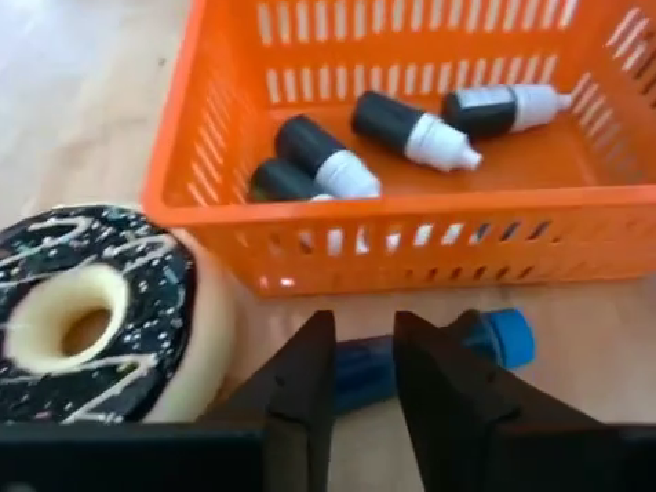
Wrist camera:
Q1. To move the pale donut farther from the middle of the picture, which way would it have to go, left or right?
A1. Left.

Q2. Dragging the pale donut to the right in the image: away from the centre or toward the centre?
A2. Toward the centre.

